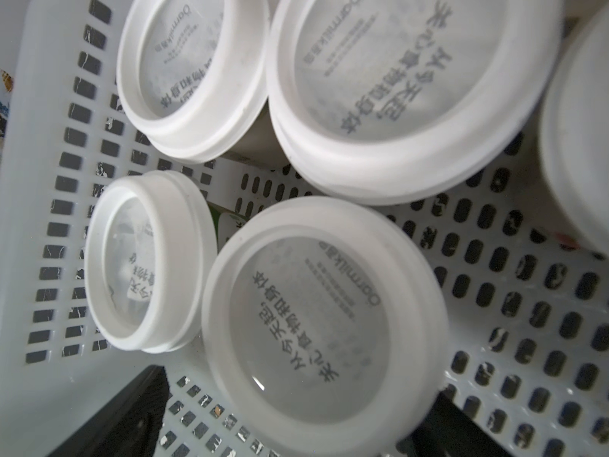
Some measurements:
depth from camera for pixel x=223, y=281 3.3 in
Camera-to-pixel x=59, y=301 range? 4.7 in
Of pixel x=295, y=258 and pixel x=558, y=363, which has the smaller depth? pixel x=295, y=258
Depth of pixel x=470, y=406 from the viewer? 4.9 in
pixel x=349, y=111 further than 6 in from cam no
